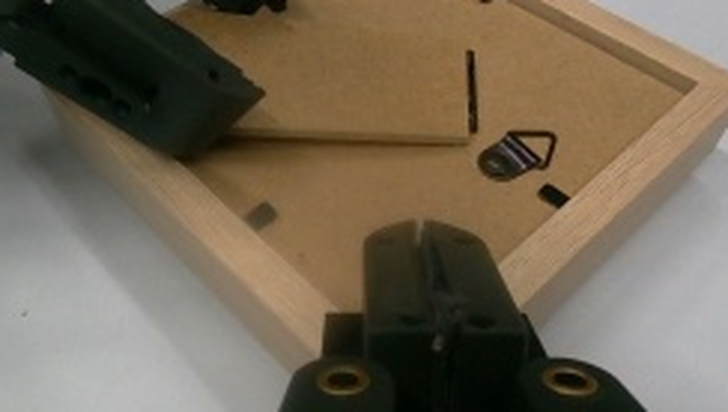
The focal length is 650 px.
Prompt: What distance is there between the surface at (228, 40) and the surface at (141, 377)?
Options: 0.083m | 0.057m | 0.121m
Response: 0.083m

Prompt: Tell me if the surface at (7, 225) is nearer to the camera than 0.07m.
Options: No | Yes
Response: No

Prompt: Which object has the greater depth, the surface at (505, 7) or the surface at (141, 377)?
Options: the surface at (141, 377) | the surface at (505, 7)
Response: the surface at (505, 7)

